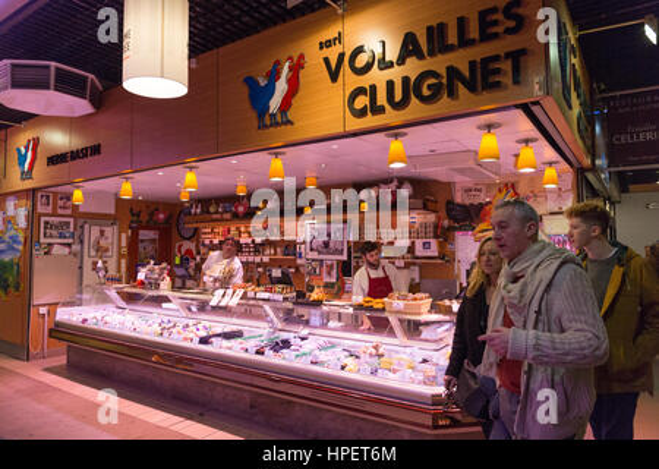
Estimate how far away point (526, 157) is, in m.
3.961
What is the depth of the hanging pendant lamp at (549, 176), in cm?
499.2
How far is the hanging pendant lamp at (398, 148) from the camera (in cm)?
378.5
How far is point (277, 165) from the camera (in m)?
4.555
